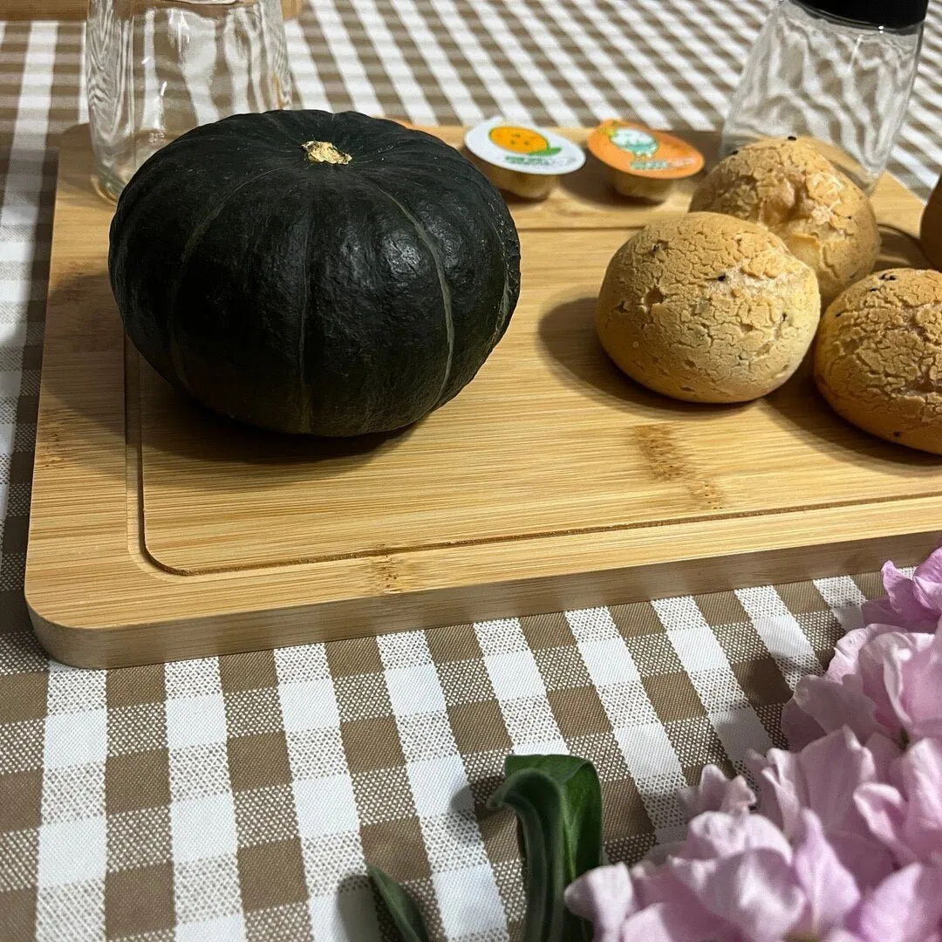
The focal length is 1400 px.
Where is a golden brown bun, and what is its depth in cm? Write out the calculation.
Pixel: (706, 309)
Endpoints: (599, 302), (817, 317)
Apparent span = sqrt((817 - 599)^2 + (317 - 302)^2) = 219 px
Physical span: about 6.9 cm
Distance from the camera = focal length * physical span / apparent span = 1400 * 6.9 / 219 = 44.1 cm
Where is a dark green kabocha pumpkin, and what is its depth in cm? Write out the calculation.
Pixel: (315, 269)
Endpoints: (111, 249), (518, 290)
Apparent span = sqrt((518 - 111)^2 + (290 - 249)^2) = 409 px
Physical span: about 11.4 cm
Distance from the camera = focal length * physical span / apparent span = 1400 * 11.4 / 409 = 39.0 cm
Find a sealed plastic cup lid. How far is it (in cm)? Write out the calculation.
Pixel: (522, 148)
Endpoints: (464, 136), (584, 161)
Apparent span = sqrt((584 - 464)^2 + (161 - 136)^2) = 123 px
Physical span: about 4.9 cm
Distance from the camera = focal length * physical span / apparent span = 1400 * 4.9 / 123 = 55.8 cm
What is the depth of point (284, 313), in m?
0.381
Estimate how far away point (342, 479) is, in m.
0.412
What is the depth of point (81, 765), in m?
0.354
